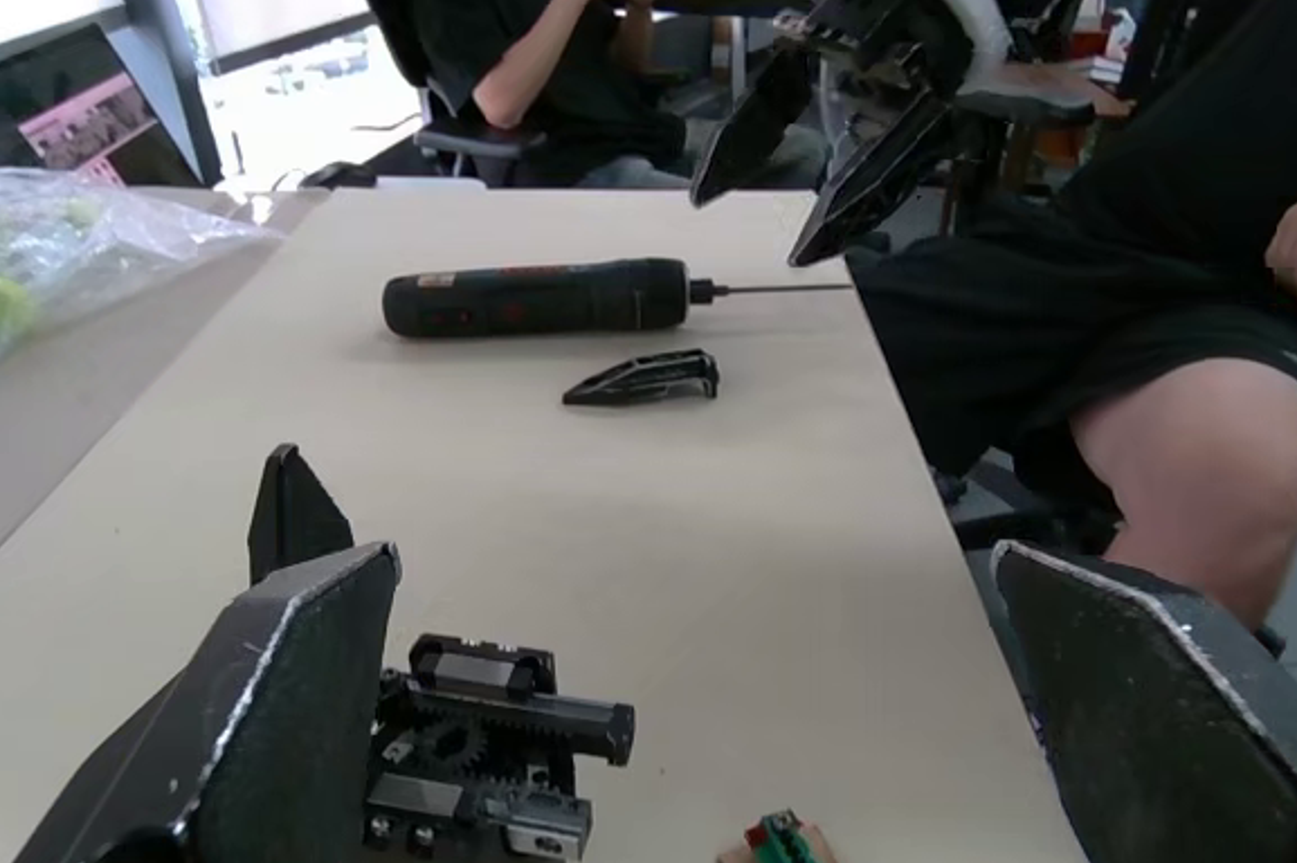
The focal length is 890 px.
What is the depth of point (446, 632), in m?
0.322
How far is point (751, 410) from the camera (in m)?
0.440
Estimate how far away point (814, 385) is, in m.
0.457
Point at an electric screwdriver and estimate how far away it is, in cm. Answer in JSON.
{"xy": [621, 295], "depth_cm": 49.6}
